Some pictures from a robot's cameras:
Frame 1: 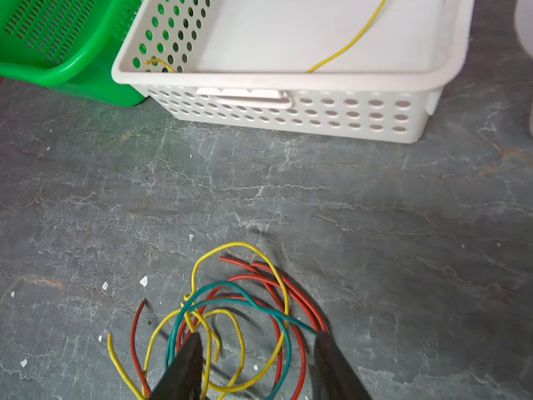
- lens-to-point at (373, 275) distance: 7.7 inches
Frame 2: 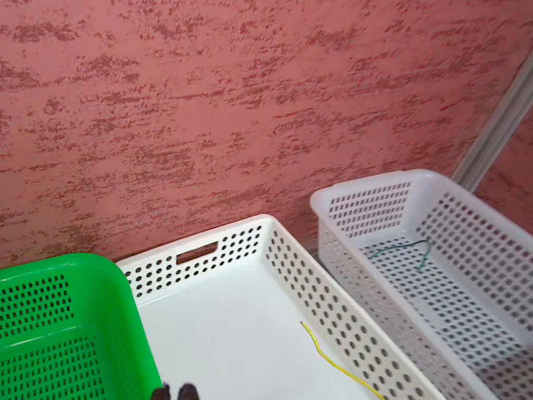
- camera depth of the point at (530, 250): 23.6 inches
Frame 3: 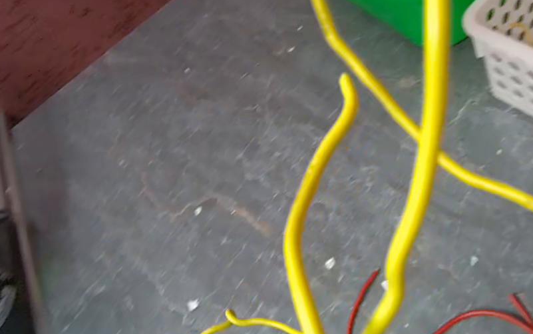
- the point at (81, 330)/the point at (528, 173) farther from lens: the point at (81, 330)
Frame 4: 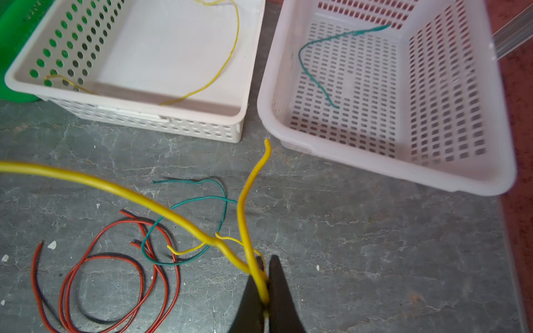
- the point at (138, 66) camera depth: 12.0 inches
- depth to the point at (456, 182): 6.9 inches
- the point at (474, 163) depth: 8.1 inches
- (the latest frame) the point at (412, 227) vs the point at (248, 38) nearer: the point at (412, 227)
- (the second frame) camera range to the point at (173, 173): 16.2 inches
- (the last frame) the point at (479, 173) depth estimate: 7.6 inches
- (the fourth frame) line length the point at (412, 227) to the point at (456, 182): 4.7 inches
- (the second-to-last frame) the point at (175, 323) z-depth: 14.9 inches
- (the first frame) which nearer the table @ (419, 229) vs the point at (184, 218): the table @ (419, 229)
